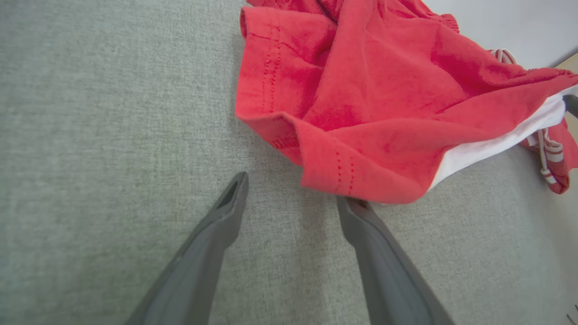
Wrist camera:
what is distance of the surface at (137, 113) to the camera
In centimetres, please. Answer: 9.1 centimetres
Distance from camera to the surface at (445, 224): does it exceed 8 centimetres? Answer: Yes
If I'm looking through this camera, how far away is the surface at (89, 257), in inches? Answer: 2.7 inches
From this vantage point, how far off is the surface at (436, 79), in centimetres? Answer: 16.2 centimetres
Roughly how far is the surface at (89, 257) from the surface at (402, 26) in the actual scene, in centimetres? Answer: 23.9 centimetres
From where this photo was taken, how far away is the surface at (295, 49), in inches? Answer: 4.6 inches
